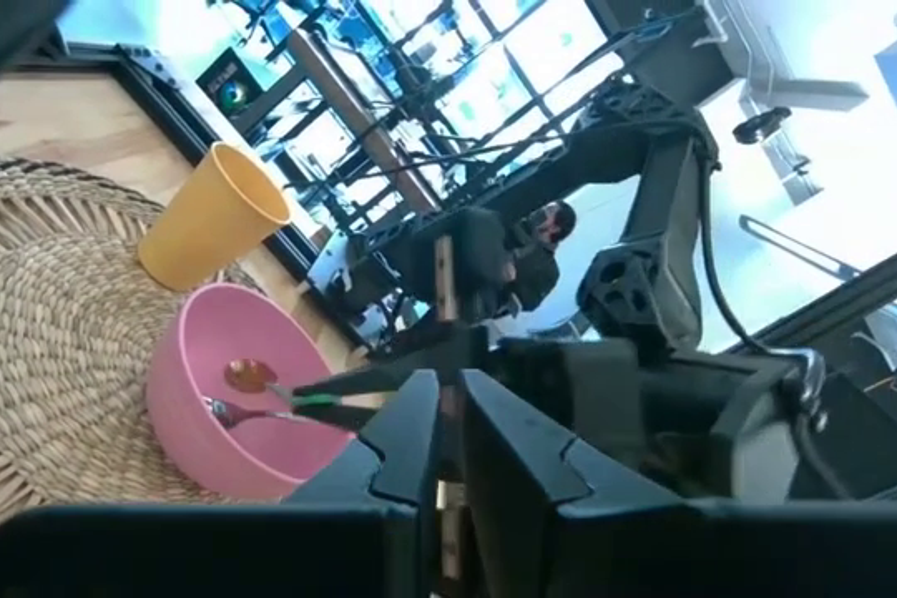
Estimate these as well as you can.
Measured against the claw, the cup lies left.
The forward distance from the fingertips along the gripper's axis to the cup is 11.9 inches.
